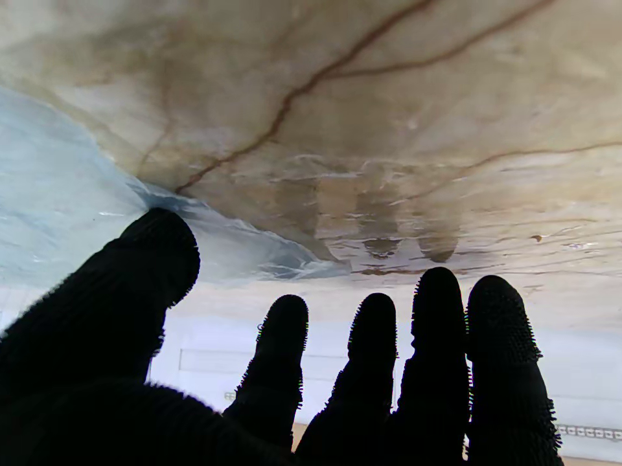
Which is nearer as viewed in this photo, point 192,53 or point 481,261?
point 192,53

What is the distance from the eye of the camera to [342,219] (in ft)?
0.319

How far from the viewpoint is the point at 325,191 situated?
82 millimetres

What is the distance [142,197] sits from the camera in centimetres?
9.5

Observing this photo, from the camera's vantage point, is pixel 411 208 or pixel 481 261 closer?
pixel 411 208

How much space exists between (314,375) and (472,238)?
1.156ft

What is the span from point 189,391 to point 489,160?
513mm

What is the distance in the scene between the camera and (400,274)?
6.16 inches

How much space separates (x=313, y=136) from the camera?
6.4cm

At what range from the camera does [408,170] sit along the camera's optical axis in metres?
0.071

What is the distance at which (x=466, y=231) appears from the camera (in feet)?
0.324

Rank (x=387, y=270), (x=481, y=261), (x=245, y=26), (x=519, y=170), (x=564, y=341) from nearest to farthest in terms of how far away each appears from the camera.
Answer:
(x=245, y=26) < (x=519, y=170) < (x=481, y=261) < (x=387, y=270) < (x=564, y=341)

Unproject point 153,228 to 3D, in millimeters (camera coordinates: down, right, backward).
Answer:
(-1, -37, -86)

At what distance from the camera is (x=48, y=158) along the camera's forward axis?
78 mm

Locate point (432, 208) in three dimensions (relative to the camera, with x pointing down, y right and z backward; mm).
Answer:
(-6, 30, -86)

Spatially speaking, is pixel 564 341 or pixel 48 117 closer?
pixel 48 117

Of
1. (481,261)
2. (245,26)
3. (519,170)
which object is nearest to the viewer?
(245,26)

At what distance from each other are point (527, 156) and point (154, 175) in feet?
0.251

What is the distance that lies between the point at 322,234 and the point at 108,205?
0.061 metres

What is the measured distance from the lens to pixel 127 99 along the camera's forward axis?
0.060 m

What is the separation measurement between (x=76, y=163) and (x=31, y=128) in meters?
0.013

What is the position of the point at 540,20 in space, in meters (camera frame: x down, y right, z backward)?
(-0.024, 0.025, -0.038)
